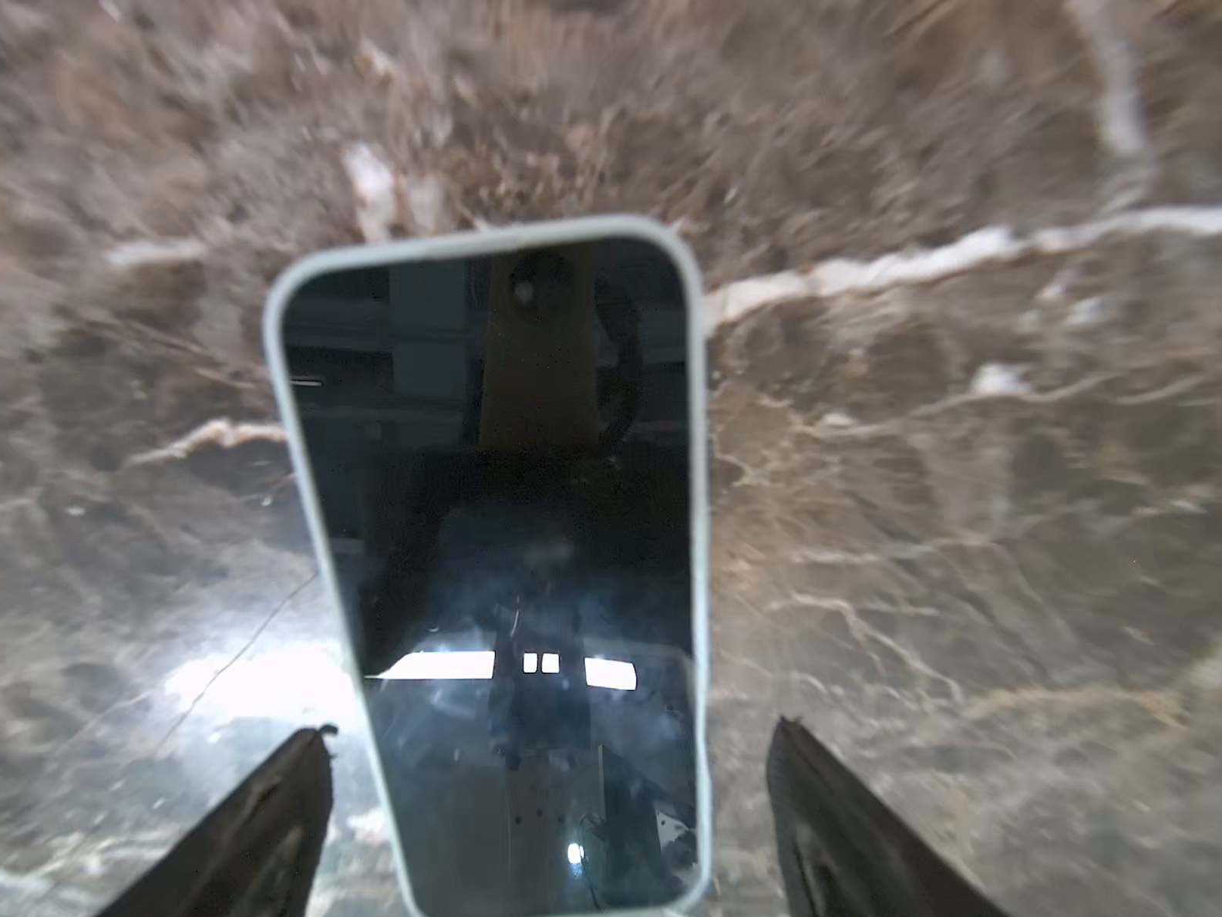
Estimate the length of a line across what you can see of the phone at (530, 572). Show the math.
Physical span ≈ 8.1 cm
Edge pixels: (326, 582), (706, 564)
Span in the image = √((706 − 326)² + (582 − 564)²) = 380 px
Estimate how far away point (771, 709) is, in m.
0.123
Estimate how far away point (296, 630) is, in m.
0.114
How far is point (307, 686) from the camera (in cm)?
11.8
